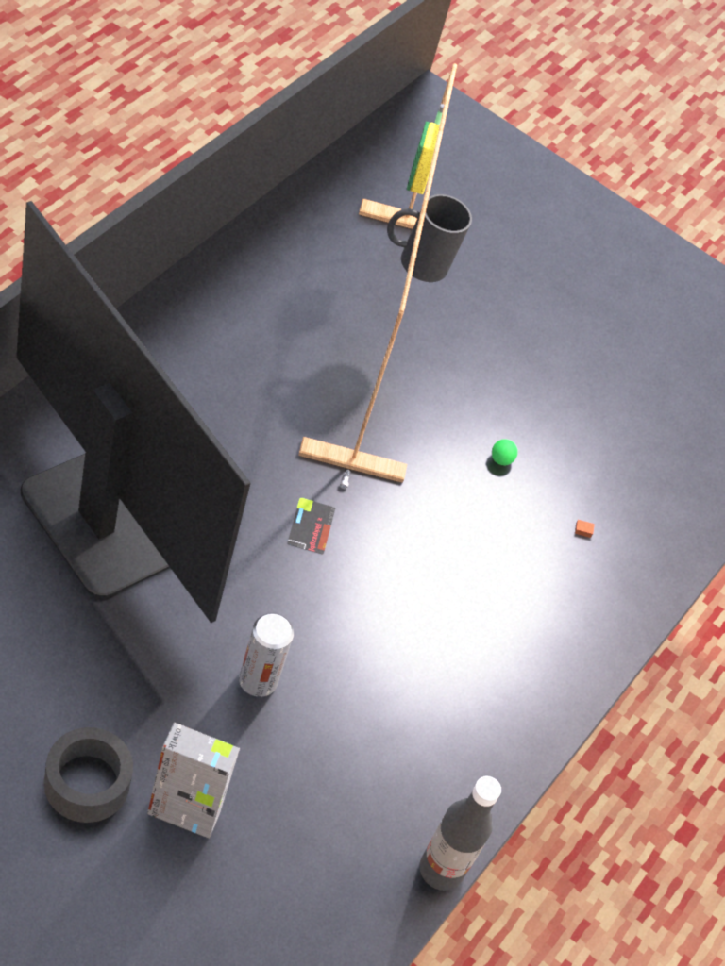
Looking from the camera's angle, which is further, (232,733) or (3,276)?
(3,276)

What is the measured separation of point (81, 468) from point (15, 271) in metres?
1.57

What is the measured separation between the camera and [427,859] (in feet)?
7.12

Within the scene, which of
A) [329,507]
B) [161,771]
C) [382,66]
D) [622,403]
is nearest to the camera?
[161,771]

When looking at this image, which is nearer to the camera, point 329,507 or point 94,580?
point 94,580

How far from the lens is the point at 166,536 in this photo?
225.8cm

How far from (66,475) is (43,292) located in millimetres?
293

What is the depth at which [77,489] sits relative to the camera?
2.43 meters

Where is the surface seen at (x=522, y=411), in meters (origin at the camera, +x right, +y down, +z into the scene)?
(0.249, -0.111, 2.693)

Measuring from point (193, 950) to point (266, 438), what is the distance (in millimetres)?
794

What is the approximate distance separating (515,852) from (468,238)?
46.87 inches

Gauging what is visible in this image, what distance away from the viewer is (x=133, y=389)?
84.98 inches

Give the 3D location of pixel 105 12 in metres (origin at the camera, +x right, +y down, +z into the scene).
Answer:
(-0.666, -1.218, 4.478)

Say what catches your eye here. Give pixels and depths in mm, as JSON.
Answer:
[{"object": "block", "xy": [584, 528], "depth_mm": 2568}, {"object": "can", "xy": [265, 655], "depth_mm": 2214}]

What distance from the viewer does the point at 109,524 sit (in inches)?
93.40

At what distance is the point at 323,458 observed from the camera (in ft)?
8.36

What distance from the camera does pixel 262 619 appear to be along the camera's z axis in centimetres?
221.8

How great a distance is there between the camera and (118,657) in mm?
2297
